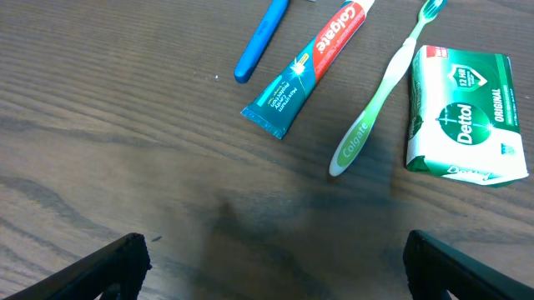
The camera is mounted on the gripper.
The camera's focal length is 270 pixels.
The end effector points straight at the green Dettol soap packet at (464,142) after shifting 0.110 m to the right and 0.011 m up.
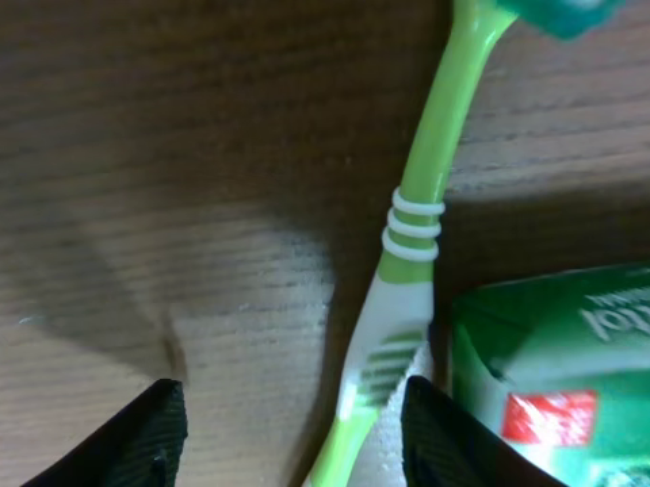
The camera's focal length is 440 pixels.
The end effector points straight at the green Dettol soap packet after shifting 0.048 m to the right and 0.029 m up.
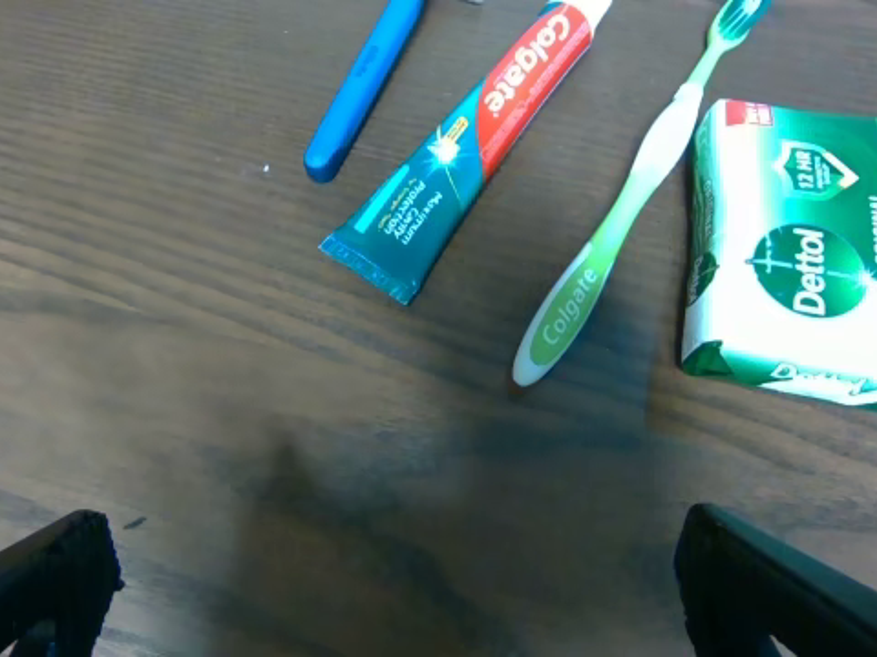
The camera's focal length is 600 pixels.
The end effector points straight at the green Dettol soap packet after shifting 0.111 m to the right and 0.014 m up.
